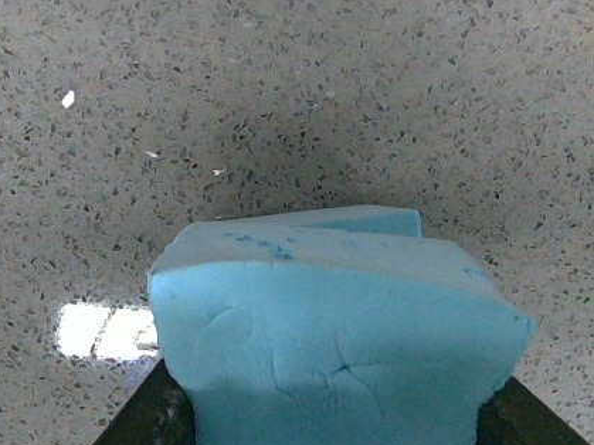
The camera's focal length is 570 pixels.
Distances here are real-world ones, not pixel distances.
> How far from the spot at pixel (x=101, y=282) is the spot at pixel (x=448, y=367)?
Just about 147 millimeters.
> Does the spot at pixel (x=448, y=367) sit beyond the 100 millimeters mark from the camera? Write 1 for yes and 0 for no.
0
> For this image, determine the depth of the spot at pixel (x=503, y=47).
212 millimeters.
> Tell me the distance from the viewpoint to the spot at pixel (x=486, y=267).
Roughly 214 millimeters from the viewpoint.
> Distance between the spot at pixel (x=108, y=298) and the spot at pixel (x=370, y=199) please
About 101 millimeters.
